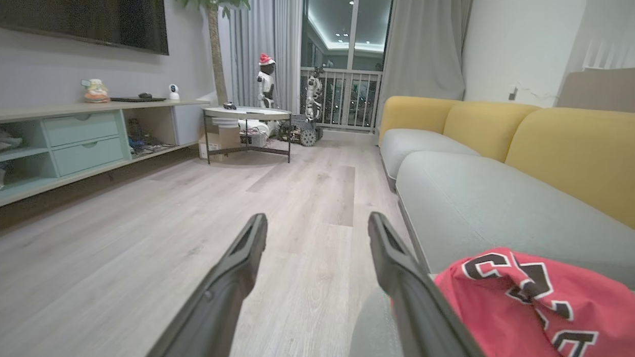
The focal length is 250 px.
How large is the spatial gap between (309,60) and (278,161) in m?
2.151

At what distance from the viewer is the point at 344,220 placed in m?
1.421

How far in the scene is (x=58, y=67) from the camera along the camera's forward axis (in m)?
1.496

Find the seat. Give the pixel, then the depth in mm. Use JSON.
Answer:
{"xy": [369, 328], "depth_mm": 413}

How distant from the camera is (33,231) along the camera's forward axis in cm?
112.1

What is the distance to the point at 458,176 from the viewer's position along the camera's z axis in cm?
105.8

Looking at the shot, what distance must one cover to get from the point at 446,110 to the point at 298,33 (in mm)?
2259

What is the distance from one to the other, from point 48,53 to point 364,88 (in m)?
3.369

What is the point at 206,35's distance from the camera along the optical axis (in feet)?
9.704

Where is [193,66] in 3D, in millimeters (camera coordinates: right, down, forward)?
(-1355, -1224, 2774)

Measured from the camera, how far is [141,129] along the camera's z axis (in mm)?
2106

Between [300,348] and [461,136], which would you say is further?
[461,136]

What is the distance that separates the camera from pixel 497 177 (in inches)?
41.86

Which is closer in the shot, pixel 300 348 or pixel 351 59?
pixel 300 348

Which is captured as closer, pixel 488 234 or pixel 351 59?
pixel 488 234

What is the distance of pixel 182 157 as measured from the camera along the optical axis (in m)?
2.405

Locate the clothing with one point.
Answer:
(524, 303)

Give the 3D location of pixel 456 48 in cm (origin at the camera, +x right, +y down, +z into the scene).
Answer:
(175.0, -163.8, 320.1)

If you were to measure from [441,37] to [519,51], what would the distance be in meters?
1.325
